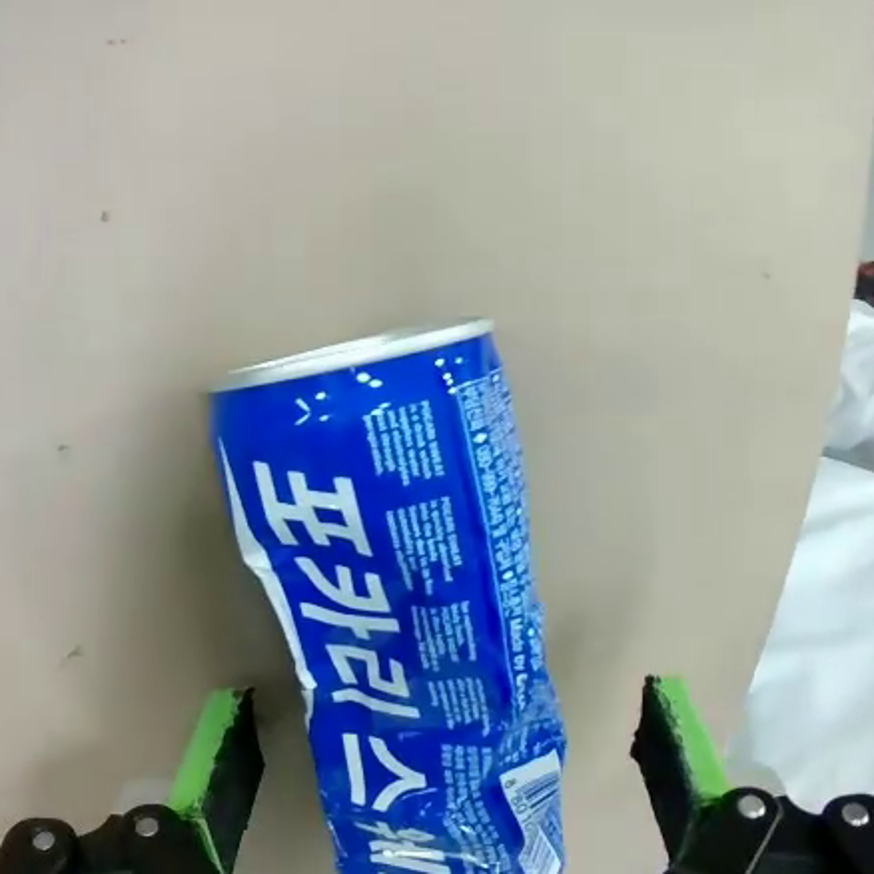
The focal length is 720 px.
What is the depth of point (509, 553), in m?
0.11
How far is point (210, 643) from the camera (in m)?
0.15
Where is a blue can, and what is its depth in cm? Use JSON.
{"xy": [370, 453], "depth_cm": 10.1}
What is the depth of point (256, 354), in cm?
14.0
